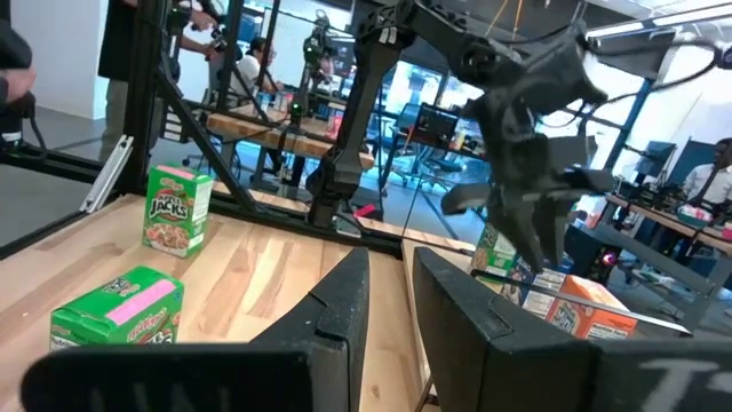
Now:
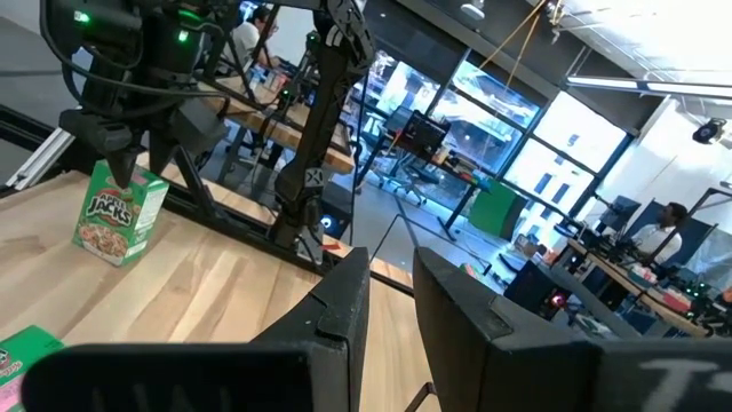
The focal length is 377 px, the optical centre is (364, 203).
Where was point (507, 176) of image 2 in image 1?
hidden
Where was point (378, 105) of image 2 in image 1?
[386, 109]
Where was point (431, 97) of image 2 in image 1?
[436, 89]
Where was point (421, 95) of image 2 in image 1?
[426, 91]
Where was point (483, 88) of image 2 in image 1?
hidden
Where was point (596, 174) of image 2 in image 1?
[622, 127]
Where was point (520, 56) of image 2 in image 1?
[516, 27]
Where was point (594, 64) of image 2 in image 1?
[593, 17]
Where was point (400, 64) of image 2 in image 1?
[400, 67]
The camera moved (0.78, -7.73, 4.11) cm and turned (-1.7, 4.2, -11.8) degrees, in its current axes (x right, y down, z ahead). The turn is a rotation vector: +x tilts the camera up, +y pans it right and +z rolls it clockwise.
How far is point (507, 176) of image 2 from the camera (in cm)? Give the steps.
In image 1: hidden, so can't triangulate
Estimated depth: about 473.1 cm
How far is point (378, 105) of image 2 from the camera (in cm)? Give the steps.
In image 1: (386, 109)
Lens distortion: small
Without the rotation = (386, 109) rotated by (1.7, -4.2, 11.8) degrees = (379, 101)
Parallax in y = 101 - 105 = -4 px, too small to triangulate
Estimated depth: about 450.2 cm
